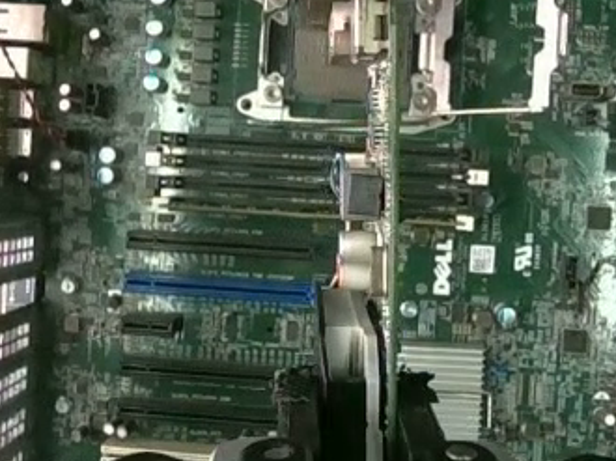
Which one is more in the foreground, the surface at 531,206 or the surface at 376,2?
the surface at 376,2
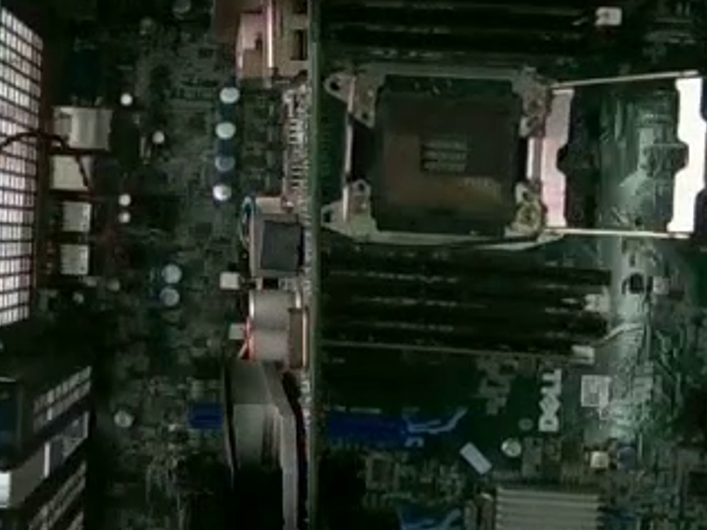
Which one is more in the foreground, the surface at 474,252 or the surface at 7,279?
the surface at 7,279
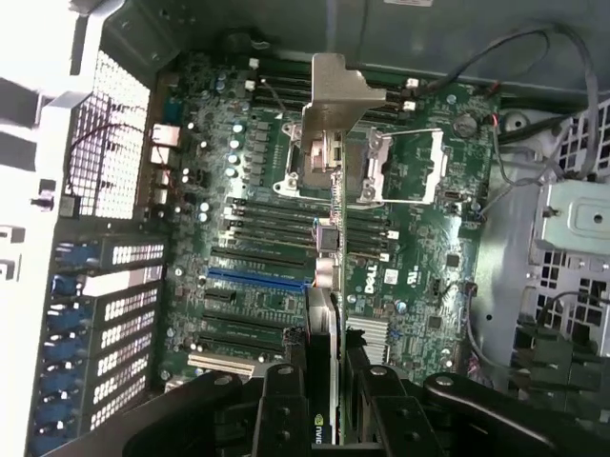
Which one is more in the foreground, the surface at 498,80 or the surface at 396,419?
the surface at 396,419
